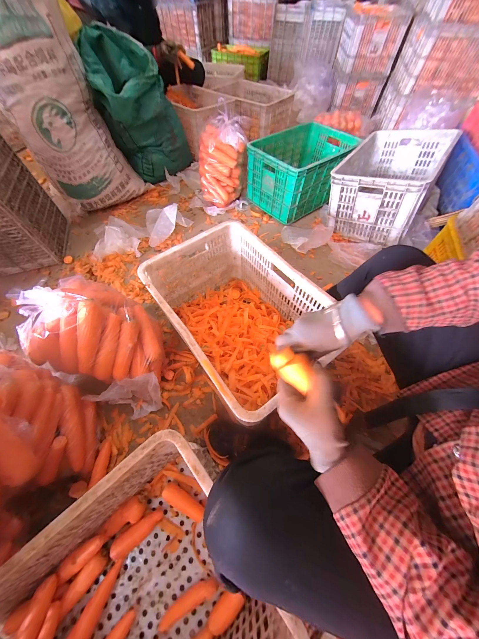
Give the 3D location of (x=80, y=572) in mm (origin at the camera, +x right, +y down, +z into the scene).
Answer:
(-344, 550, 460)

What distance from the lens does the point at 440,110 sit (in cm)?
101.5

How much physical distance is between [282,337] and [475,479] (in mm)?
245

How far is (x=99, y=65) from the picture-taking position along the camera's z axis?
985mm

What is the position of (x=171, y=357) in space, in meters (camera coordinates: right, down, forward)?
(-0.237, 0.133, 0.739)

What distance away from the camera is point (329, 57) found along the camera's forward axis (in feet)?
5.661

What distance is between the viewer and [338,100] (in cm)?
170.5

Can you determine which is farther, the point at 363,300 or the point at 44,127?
the point at 44,127

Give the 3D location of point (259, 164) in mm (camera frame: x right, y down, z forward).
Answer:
(93, -743, 1013)

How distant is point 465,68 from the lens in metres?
1.141

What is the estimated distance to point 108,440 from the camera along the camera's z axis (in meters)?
0.612

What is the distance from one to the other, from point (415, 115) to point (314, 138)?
18.28 inches

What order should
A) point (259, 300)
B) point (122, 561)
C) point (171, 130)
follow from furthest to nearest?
point (171, 130) > point (259, 300) > point (122, 561)

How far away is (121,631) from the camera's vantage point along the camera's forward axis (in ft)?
1.385

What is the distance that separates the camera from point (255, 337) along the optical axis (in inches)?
27.07

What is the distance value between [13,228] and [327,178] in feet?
4.410

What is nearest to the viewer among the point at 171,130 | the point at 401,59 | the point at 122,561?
the point at 122,561

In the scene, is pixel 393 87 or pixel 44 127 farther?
pixel 393 87

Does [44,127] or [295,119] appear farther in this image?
[295,119]

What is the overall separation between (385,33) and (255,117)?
37.51 inches

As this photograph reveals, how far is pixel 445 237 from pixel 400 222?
20.0 cm

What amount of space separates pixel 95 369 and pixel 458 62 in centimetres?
224.2

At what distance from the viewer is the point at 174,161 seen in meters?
1.252
